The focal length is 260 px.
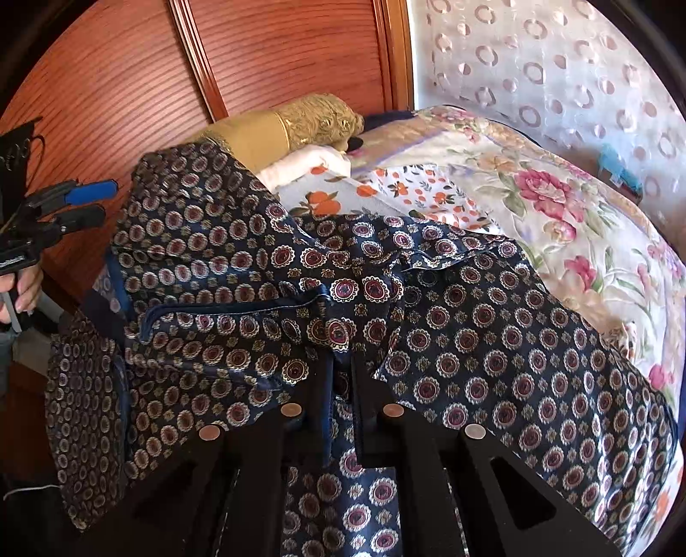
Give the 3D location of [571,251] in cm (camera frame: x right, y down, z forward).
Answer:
(51.7, -9.1, 43.6)

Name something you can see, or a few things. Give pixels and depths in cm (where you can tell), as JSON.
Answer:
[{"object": "orange-printed white cloth", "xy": [343, 189]}, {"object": "floral quilt", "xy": [558, 206], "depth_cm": 51.5}]

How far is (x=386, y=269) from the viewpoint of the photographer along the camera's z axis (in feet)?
0.495

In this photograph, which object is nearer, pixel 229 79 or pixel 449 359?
pixel 449 359

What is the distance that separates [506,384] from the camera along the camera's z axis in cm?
11.7

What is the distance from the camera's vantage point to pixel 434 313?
152 millimetres

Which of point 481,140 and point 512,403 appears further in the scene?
point 481,140

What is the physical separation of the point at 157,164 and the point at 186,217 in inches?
2.37

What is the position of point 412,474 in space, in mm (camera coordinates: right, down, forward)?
(16, 41, 48)

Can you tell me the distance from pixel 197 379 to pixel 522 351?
18.4 centimetres

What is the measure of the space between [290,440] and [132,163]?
70.9cm

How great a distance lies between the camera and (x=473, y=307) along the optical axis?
15.0 centimetres

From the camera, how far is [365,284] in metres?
0.145

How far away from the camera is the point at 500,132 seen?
72.8 centimetres

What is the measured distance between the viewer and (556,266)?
425 millimetres

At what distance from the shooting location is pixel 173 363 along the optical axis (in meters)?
0.131

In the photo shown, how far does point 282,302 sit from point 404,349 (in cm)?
7.1

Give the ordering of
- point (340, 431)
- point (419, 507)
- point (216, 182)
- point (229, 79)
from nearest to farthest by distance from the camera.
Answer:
point (419, 507) → point (340, 431) → point (216, 182) → point (229, 79)
